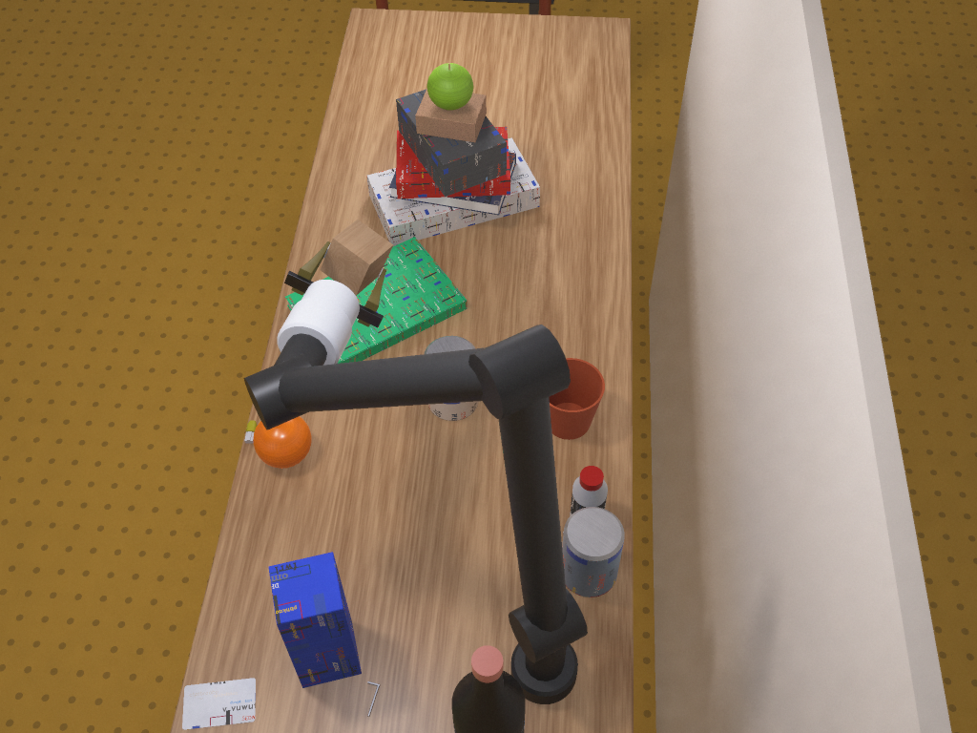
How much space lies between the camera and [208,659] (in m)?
1.336

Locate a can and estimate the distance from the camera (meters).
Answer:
(592, 551), 1.297 meters

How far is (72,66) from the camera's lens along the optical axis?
11.081 feet

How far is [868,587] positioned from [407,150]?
44.38 inches

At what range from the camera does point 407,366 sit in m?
0.998

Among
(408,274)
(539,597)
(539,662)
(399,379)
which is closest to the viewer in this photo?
(399,379)

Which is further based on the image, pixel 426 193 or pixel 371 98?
pixel 371 98

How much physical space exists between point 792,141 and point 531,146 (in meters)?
0.768

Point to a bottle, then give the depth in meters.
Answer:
(589,490), 1.368 meters

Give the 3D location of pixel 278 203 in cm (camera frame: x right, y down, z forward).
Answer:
(-58.5, -45.2, 300.6)

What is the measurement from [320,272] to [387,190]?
17.7 cm

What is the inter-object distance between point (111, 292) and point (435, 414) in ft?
5.202

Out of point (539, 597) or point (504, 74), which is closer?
point (539, 597)

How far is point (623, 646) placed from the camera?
1.340 metres

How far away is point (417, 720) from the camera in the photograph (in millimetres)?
1288

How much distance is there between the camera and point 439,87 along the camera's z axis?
1587mm

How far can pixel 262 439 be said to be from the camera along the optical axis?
1452 millimetres

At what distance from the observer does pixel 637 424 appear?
2.554 m

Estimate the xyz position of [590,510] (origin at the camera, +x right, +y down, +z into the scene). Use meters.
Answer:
(0.125, 0.177, 1.331)
